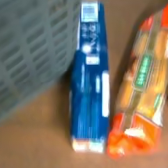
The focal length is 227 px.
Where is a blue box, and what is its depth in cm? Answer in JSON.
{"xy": [90, 74], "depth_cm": 37.2}
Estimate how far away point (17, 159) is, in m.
0.39
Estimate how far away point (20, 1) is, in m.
0.20
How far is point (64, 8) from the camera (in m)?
0.26
